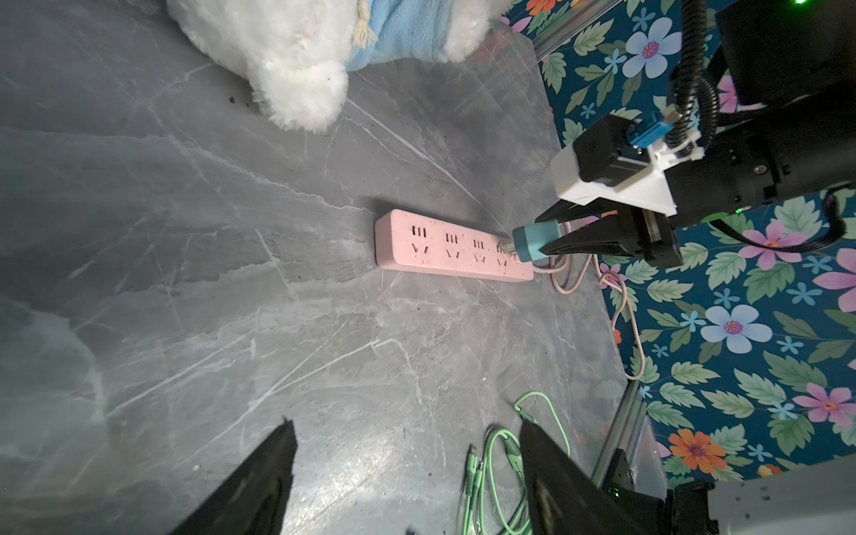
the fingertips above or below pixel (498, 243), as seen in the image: Below.
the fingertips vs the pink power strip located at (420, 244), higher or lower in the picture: Lower.
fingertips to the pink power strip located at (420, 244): 177 millimeters.
